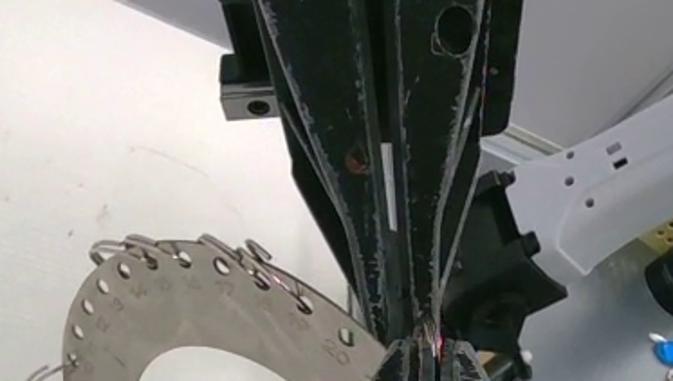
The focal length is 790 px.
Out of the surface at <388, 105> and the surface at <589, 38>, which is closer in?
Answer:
the surface at <388, 105>
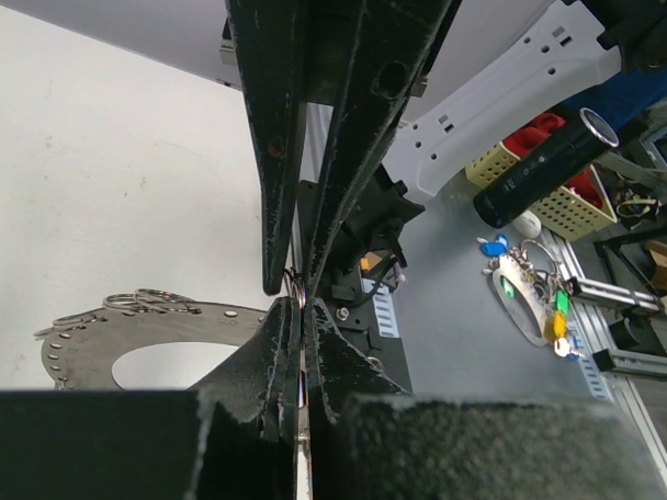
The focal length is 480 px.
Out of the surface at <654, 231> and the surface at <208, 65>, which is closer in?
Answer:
the surface at <208, 65>
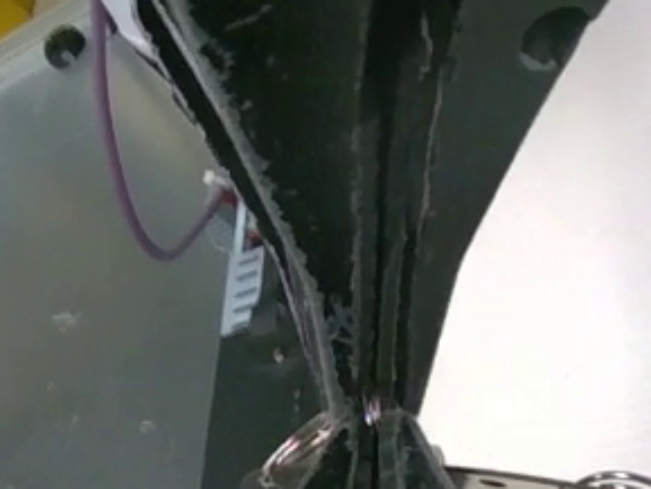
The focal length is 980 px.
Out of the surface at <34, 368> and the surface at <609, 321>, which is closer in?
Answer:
the surface at <609, 321>
